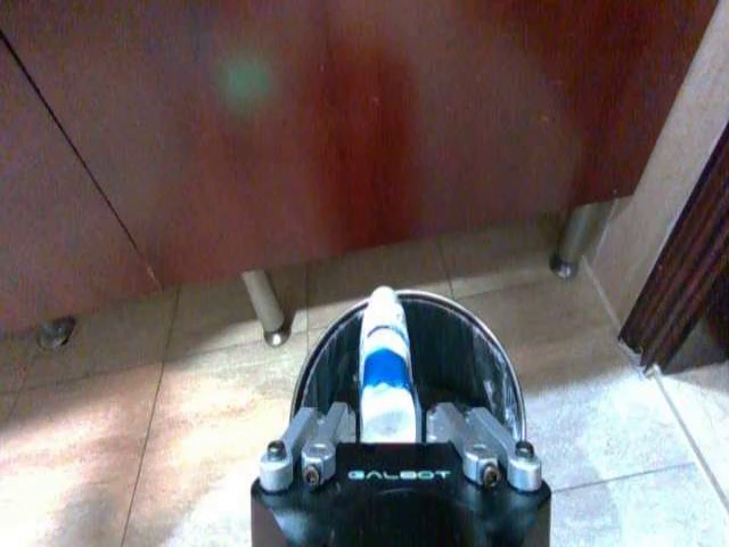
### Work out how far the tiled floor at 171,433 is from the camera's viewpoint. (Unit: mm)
From the viewpoint of this photo, the tiled floor at 171,433 is 713 mm away.

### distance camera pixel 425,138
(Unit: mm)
The distance from the camera to pixel 425,138 is 492 mm.

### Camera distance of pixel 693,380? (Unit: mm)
Pixel 693,380 lies at roughly 631 mm from the camera.

